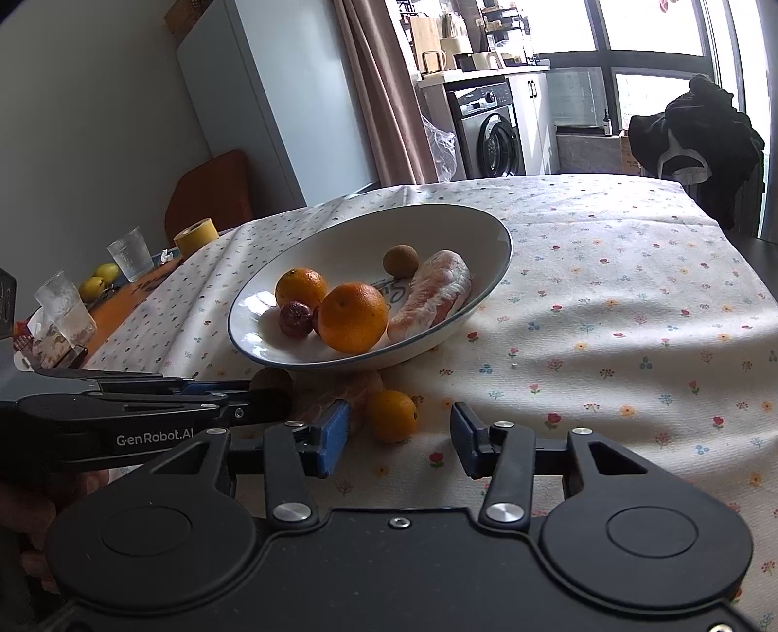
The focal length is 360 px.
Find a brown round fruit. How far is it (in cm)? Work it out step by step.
Pixel: (401, 259)
Edges: (382, 261), (418, 261)
Size in the image = 418 - 382 = 36 px
Actual size ≈ 2.9 cm
Depth = focal length · actual size / size in the image = 360 · 2.9 / 36 = 29.0 cm
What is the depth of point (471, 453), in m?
0.097
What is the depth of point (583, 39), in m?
1.750
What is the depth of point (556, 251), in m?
0.274
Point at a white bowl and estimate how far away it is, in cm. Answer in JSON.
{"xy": [346, 253], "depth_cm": 32.7}
